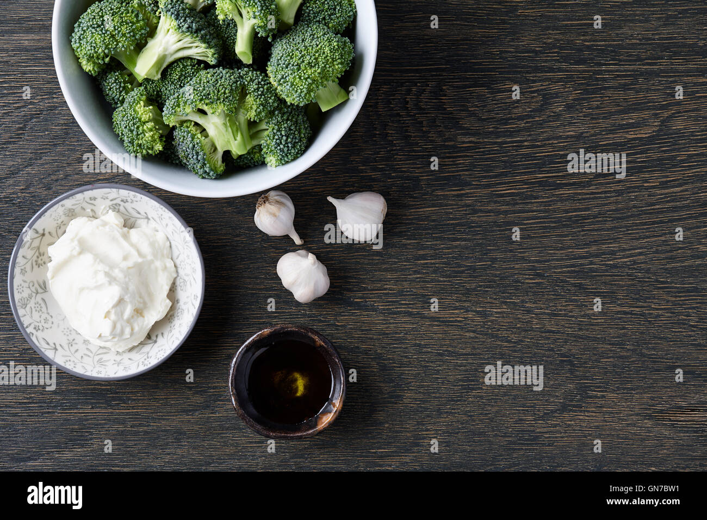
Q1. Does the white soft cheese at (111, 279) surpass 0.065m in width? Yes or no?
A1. yes

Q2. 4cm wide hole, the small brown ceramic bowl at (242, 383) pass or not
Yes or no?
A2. no

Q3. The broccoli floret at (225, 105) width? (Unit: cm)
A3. 7.1cm

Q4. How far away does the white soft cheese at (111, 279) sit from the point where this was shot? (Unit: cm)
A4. 55.5cm

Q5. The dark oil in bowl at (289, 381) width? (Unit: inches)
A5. 2.4in

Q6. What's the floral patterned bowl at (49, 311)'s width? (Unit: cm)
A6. 13.6cm

